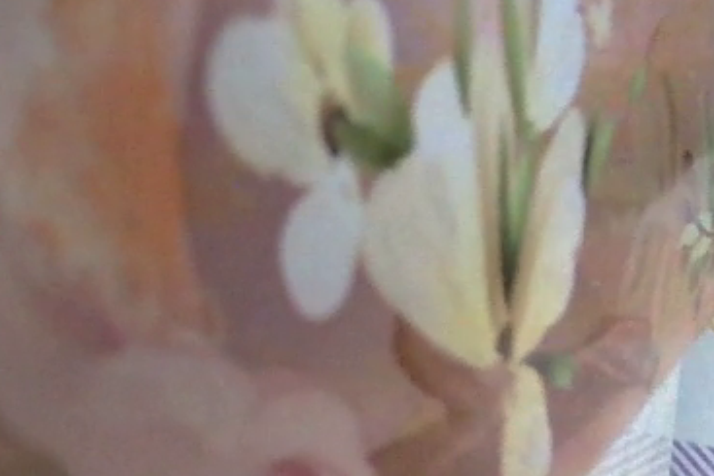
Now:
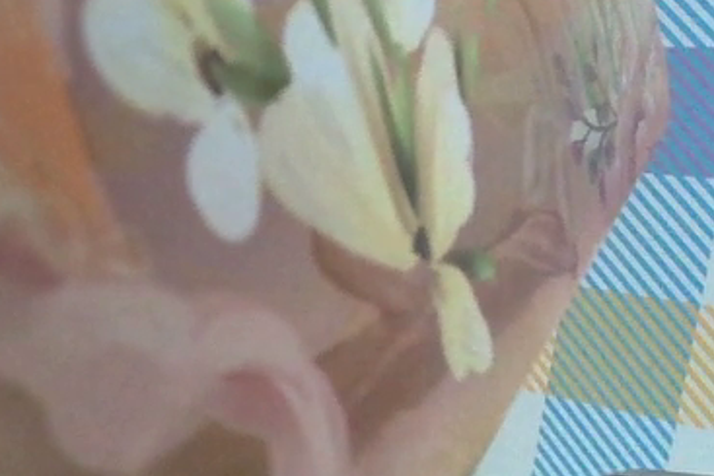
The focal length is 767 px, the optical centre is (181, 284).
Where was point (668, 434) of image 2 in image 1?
out of view
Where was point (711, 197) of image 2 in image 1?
out of view
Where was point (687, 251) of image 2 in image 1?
out of view
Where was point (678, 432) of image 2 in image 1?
out of view
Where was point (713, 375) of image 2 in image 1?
out of view
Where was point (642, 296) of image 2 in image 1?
out of view
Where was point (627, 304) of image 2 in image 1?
out of view
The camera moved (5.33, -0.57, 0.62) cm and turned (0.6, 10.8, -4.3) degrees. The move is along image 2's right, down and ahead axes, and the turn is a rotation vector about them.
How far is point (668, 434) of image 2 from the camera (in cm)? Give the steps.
Match in image 1: out of view, so can't triangulate
Depth by eye ≈ 55.2 cm
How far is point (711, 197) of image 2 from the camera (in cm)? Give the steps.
Match in image 1: out of view, so can't triangulate
Depth by eye ≈ 52.5 cm
